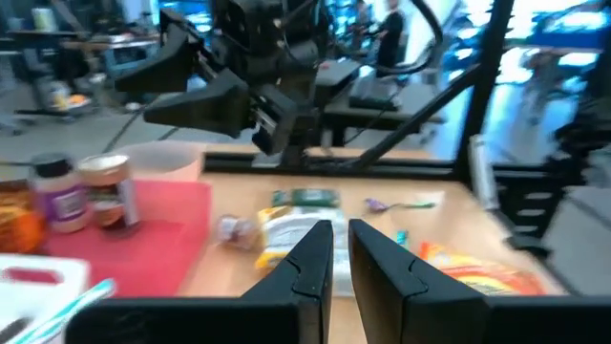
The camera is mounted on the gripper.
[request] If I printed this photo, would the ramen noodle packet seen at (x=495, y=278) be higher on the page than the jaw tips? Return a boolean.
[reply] False.
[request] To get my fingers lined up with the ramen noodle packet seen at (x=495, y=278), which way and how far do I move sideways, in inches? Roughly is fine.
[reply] The side offset from the fingertips to the ramen noodle packet seen at (x=495, y=278) works out to 8 in right.
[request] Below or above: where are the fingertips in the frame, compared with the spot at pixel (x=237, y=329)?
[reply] The fingertips appear above the spot at pixel (x=237, y=329) in the frame.
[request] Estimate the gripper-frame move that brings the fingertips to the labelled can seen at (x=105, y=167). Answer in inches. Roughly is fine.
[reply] Measured from the fingertips in gripper coordinates, the labelled can seen at (x=105, y=167) lies 11 in left, 3 in down and 11 in forward.
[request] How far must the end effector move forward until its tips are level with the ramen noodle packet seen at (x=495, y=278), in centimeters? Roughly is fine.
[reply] To be level with the ramen noodle packet seen at (x=495, y=278), the gripper must still advance 19 cm.
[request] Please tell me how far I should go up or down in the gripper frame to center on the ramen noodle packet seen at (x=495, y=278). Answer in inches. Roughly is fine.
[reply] The up/down move of the end effector in its own frame that lines it up with the ramen noodle packet seen at (x=495, y=278) is 7 in down.
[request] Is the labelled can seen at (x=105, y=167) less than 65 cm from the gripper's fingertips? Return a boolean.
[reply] True
